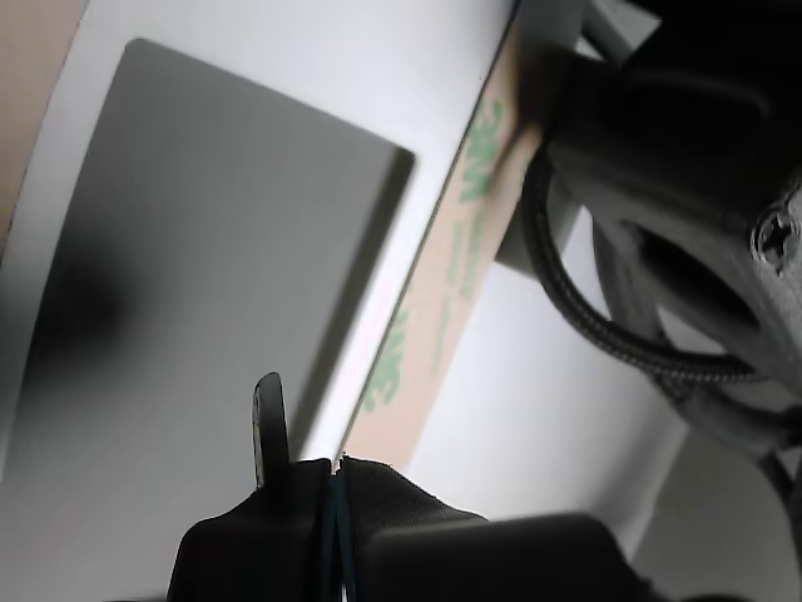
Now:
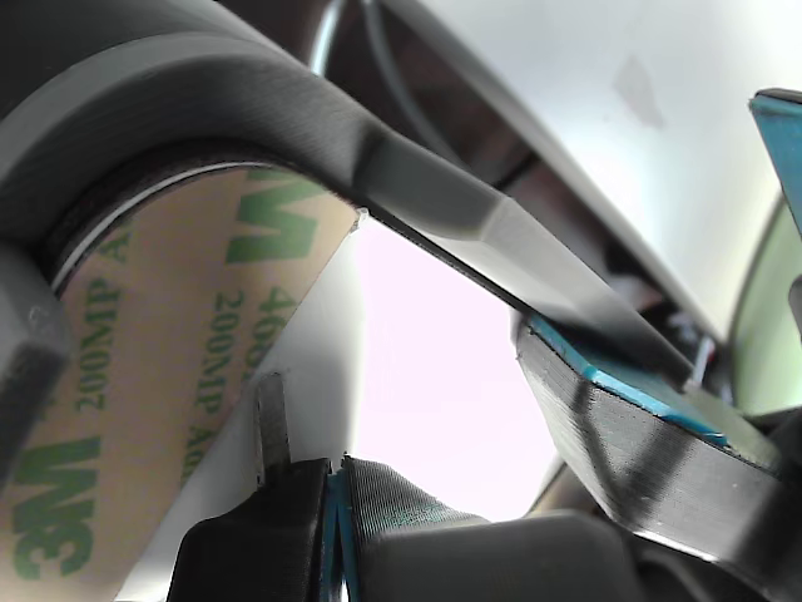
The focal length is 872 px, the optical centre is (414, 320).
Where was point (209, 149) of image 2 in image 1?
out of view
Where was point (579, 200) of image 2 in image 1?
out of view
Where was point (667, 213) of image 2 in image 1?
out of view
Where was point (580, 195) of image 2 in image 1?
out of view
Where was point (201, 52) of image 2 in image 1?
out of view
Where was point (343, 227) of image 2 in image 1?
out of view
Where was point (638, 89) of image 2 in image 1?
out of view
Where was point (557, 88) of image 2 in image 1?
out of view
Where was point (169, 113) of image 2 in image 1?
out of view
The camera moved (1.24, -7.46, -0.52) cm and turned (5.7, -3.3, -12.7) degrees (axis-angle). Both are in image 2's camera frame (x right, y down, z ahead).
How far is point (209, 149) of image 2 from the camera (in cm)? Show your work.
Same point in image 1: out of view, so can't triangulate
Depth: about 9.3 cm
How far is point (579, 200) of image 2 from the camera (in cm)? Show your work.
Same point in image 1: out of view, so can't triangulate
Depth: about 35.5 cm
